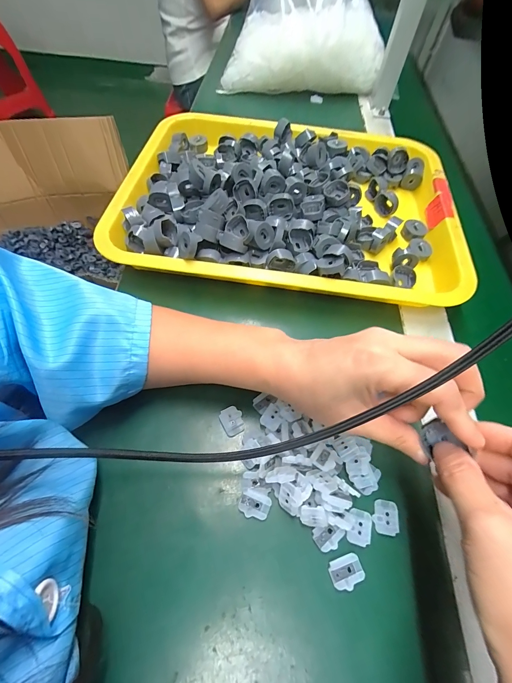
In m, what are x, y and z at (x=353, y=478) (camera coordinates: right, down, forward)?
(0.072, 0.101, 0.226)

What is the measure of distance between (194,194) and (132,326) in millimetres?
190

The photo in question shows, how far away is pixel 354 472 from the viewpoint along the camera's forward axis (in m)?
0.23

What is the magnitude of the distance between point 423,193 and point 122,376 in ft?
1.39

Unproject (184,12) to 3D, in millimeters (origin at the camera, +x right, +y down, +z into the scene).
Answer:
(-195, -890, 831)

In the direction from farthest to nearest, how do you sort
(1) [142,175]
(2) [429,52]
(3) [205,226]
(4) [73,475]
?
(2) [429,52], (1) [142,175], (3) [205,226], (4) [73,475]

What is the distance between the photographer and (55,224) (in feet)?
3.40

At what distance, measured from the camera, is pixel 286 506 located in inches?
8.35

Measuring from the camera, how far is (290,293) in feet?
1.06

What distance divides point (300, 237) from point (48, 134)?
0.99 meters

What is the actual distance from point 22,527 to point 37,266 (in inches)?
7.10

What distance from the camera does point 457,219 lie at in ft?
1.13

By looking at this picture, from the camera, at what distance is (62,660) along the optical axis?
150 millimetres

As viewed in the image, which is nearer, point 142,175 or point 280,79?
point 142,175

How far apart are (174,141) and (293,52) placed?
0.885 ft

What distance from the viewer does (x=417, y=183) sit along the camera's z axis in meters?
0.41

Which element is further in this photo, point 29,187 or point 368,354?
point 29,187

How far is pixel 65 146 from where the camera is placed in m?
0.93

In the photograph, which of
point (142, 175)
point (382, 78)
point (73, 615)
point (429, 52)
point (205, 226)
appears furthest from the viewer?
point (429, 52)

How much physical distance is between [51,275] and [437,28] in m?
2.62

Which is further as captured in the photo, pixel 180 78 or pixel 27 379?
pixel 180 78

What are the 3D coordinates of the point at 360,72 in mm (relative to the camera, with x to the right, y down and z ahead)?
(186, -476, 544)

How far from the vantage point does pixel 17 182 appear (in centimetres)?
96.0
